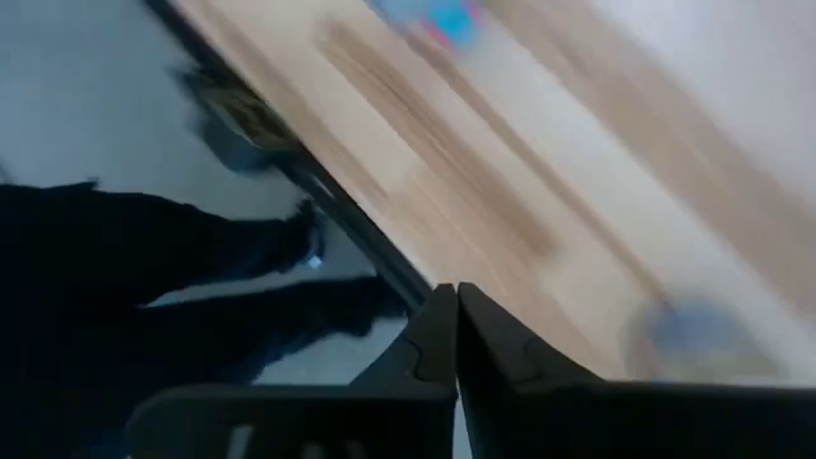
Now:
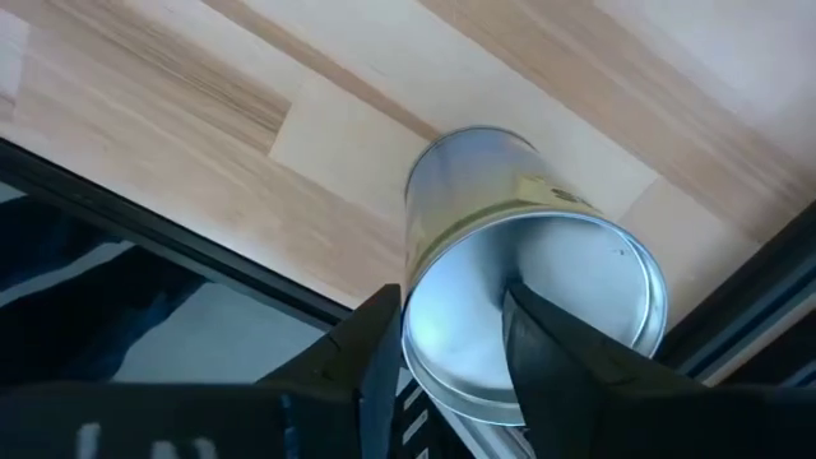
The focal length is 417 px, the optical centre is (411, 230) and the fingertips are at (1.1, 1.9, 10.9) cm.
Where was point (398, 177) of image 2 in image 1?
[618, 324]
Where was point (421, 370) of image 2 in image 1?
out of view
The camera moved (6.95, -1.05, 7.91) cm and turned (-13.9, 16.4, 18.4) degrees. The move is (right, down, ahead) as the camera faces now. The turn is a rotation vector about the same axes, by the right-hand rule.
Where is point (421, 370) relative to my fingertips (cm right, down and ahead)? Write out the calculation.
Match in image 1: out of view, so can't triangulate
Depth by eye ≈ 11.0 cm
Right of the camera = (x − centre x) × depth ÷ focal length = (421 − 411) × 11.0 ÷ 417 = 0.3 cm
Down from the camera = (y − centre y) × depth ÷ focal length = (370 − 230) × 11.0 ÷ 417 = 3.7 cm
Offset = (right, down, depth) − fingertips = (0.3, 3.7, 11.0) − (1.1, 1.9, 10.9) = (-0.8, 1.8, 0.1) cm
Would the fingertips close on that exact spot? maybe
